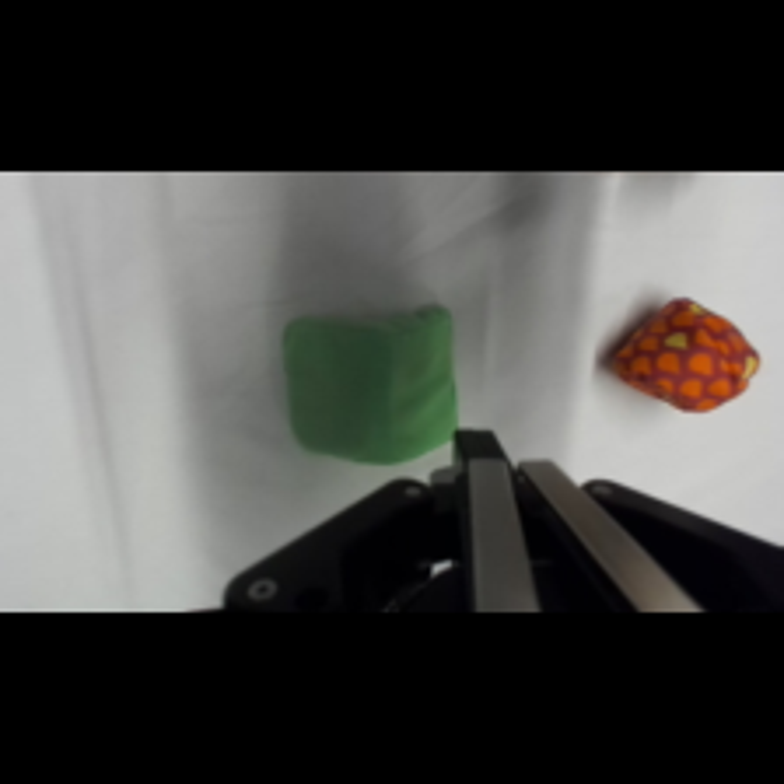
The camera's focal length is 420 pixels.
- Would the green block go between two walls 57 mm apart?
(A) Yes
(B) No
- (B) No
